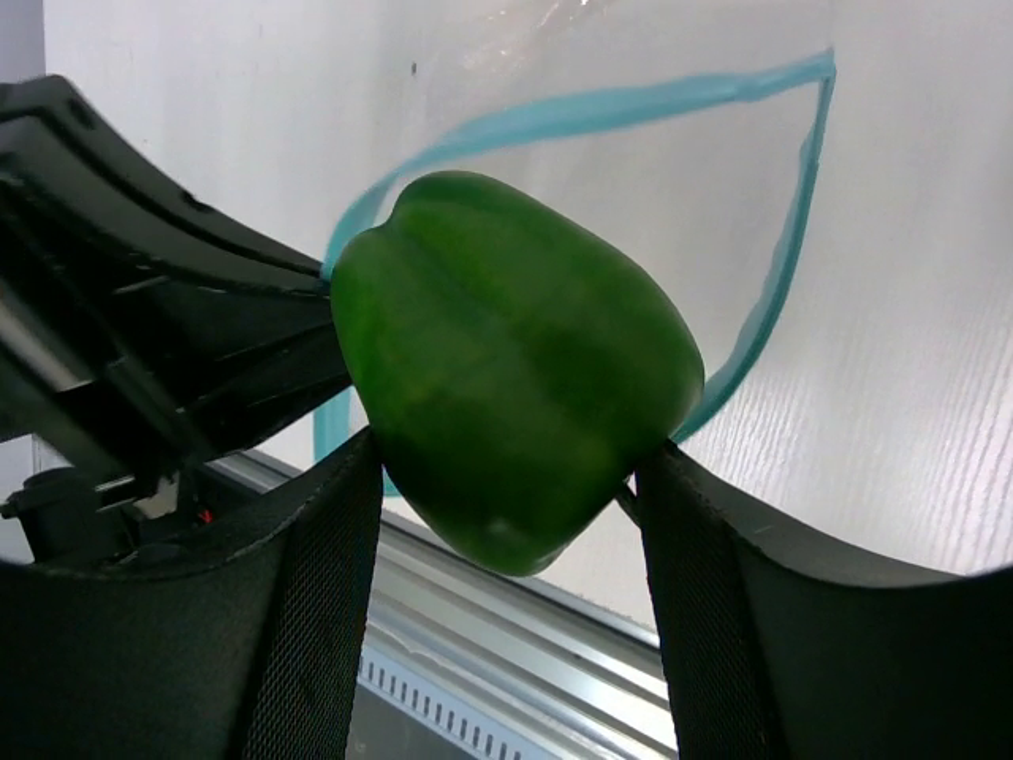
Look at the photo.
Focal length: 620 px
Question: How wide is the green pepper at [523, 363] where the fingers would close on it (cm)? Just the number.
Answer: 8.7

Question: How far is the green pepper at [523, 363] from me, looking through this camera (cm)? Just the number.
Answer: 12.8

